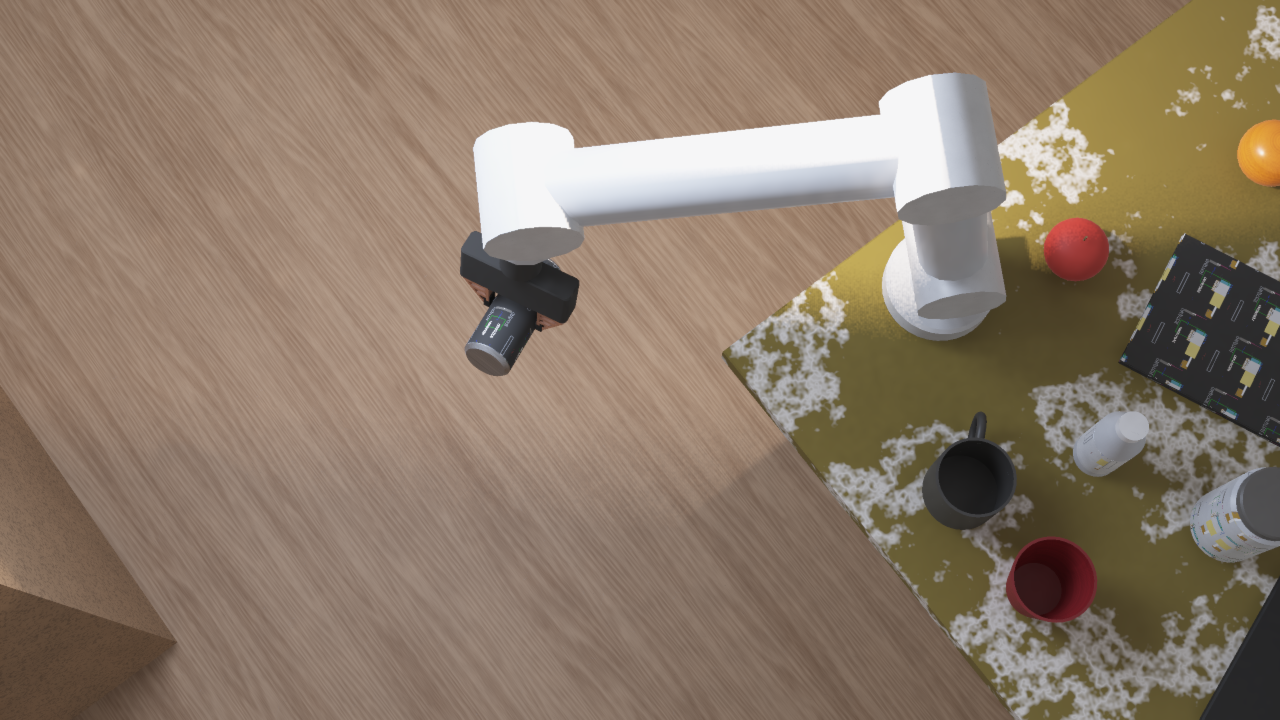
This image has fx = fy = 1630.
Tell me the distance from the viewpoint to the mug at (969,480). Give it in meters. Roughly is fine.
Estimated at 1.8 meters.
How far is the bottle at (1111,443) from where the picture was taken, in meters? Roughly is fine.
Around 1.7 meters.
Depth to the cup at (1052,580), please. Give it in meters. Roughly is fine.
1.7 meters from the camera.
